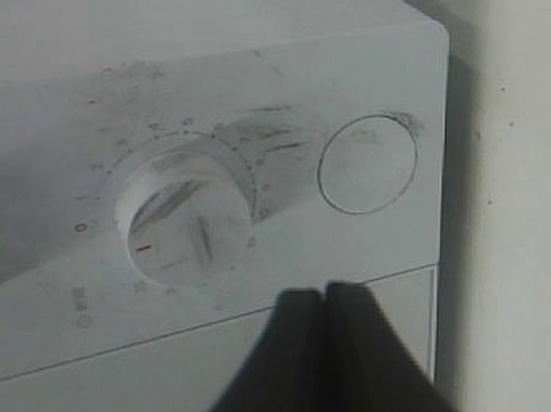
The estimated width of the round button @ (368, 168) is four centimetres.
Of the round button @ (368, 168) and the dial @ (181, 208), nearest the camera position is the dial.
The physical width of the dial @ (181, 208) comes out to four centimetres.
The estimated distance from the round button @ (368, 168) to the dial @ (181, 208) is seven centimetres.
